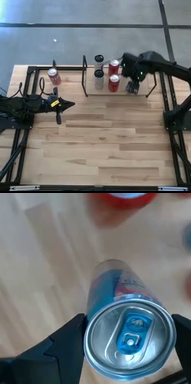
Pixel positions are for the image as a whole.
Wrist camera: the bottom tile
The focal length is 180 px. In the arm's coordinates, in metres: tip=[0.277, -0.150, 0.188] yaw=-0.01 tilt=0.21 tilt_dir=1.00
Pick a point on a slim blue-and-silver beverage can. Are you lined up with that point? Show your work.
Slim blue-and-silver beverage can: pixel (126, 323)
Where the gripper would land: (133, 321)
Gap right in the image ≈ -0.006 m
Gap up in the image ≈ 0.002 m
Image right, in the arm's axes = (cos(yaw), sin(yaw)) = (cos(-0.01), sin(-0.01)) = (1.000, -0.010)
Image up, in the arm's axes = (-sin(yaw), cos(yaw)) = (0.010, 1.000)
Move = gap right × image right + gap up × image up = -0.006 × (1.000, -0.010) + 0.002 × (0.010, 1.000) = (-0.006, 0.002) m
New position = tip + move = (0.277, -0.150) + (-0.006, 0.002) = (0.271, -0.148) m
Distance to move = √((-0.006)² + 0.002²) = 0.006 m
Lined up (within 0.02 m)? 0.006 < 0.02, so yes
